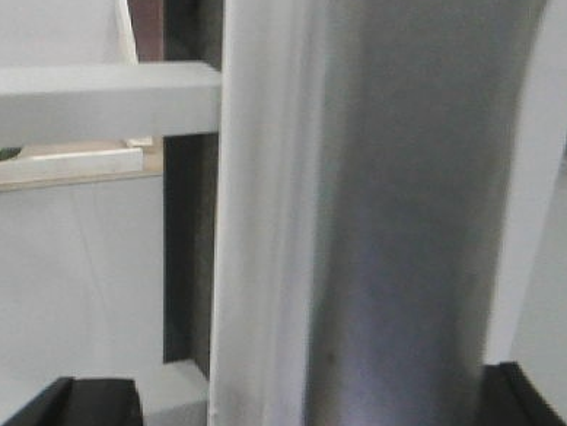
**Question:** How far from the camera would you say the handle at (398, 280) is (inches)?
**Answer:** around 3.7 in

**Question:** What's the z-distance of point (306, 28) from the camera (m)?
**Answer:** around 0.091 m

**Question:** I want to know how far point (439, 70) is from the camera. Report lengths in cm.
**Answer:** around 8.8 cm

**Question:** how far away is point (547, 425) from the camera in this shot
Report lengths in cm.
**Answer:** around 9.6 cm

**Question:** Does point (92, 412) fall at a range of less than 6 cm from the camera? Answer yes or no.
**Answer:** no

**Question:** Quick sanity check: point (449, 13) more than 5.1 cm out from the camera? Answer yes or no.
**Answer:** yes

